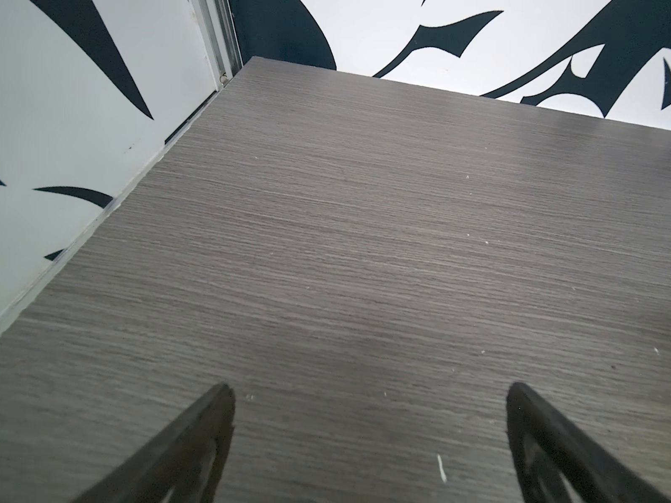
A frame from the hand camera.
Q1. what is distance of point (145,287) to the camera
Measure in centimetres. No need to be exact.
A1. Point (145,287) sits about 19 cm away.

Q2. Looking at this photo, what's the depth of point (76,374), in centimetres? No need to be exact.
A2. Maybe 16 cm.

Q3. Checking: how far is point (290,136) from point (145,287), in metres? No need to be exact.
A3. They're about 0.19 m apart.

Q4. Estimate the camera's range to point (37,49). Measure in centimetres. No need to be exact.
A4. Approximately 22 cm.

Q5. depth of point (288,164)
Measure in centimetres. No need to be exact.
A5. Looks like 27 cm.

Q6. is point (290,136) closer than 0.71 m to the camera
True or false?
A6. true

